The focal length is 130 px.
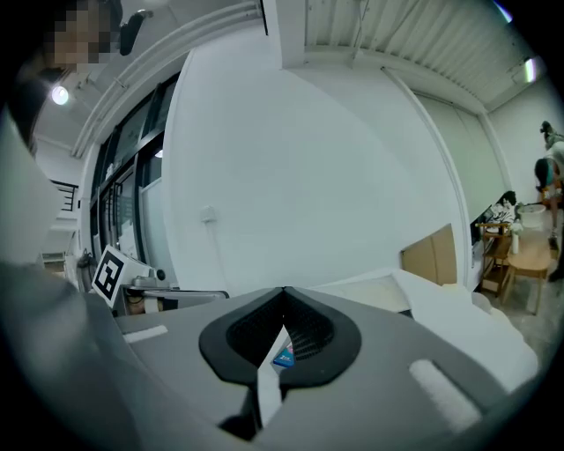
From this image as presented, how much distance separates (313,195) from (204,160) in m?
0.740

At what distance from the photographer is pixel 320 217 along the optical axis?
2.286 feet

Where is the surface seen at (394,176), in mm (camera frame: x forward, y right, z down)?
(677, 700, -288)

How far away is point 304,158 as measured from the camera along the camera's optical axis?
2.356 feet

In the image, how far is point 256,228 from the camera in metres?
0.720

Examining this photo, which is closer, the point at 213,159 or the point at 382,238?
the point at 382,238

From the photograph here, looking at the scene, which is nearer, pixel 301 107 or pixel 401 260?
pixel 401 260

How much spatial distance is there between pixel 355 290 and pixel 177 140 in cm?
142.6

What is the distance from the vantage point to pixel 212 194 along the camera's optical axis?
750 millimetres

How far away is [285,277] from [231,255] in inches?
13.19

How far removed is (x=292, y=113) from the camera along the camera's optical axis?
739 millimetres

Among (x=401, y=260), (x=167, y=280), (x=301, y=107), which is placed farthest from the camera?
(x=167, y=280)

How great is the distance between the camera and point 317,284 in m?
0.678

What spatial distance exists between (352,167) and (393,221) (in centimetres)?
40.8

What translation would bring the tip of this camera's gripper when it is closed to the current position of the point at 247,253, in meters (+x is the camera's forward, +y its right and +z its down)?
(0.610, -0.197, 0.121)

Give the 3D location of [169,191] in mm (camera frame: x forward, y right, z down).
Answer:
(772, -822, -219)

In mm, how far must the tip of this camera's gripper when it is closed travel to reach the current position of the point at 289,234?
599

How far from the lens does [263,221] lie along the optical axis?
719 millimetres

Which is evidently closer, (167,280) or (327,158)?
(327,158)

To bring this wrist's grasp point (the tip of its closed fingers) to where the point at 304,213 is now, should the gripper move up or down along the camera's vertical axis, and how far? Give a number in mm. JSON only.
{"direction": "up", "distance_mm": 98}

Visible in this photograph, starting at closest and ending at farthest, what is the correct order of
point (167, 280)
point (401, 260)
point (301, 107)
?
point (401, 260) → point (301, 107) → point (167, 280)

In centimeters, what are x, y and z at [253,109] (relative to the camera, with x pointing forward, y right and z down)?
(76.1, -21.5, -79.3)

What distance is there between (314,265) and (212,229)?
2.033ft

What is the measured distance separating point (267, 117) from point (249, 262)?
0.924 metres

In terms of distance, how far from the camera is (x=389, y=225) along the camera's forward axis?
0.666m

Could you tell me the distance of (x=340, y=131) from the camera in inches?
28.03

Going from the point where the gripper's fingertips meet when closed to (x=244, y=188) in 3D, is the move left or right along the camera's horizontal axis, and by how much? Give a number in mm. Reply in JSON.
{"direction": "left", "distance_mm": 219}
